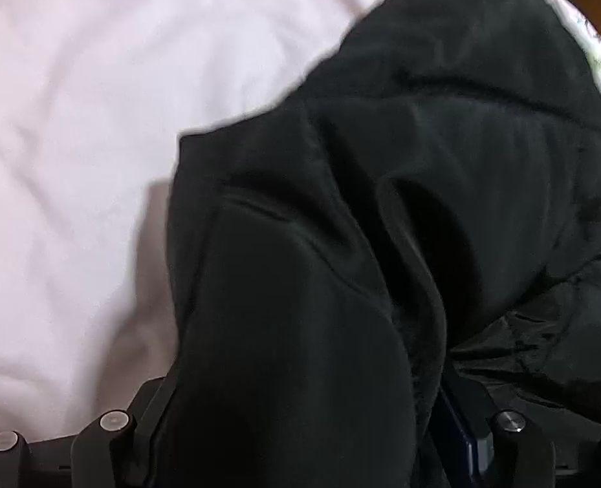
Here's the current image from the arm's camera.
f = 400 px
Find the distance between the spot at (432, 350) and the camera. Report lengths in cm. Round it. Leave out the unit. 8
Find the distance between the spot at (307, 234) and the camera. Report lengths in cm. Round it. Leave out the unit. 8
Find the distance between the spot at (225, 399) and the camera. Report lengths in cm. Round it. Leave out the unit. 7
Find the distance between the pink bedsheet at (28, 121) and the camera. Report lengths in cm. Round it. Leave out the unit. 16
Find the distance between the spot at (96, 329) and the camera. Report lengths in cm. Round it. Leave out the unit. 14
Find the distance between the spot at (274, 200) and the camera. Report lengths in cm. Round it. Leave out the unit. 9
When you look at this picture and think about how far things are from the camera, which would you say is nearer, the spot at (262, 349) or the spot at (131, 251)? spot at (262, 349)
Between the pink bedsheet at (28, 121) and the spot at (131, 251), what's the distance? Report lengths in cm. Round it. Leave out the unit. 9
